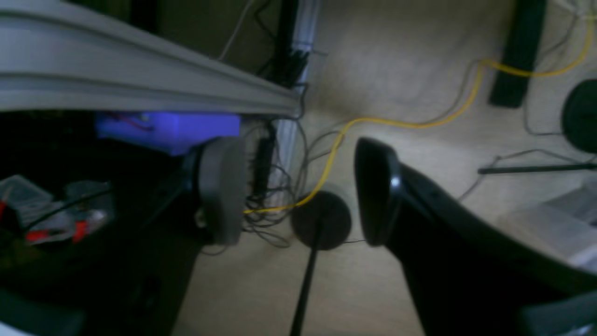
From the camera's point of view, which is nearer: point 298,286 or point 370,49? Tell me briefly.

Point 370,49 is closer to the camera.

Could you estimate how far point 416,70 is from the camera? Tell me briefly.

Its depth is about 77.5 cm.

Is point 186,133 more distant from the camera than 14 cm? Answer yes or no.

yes

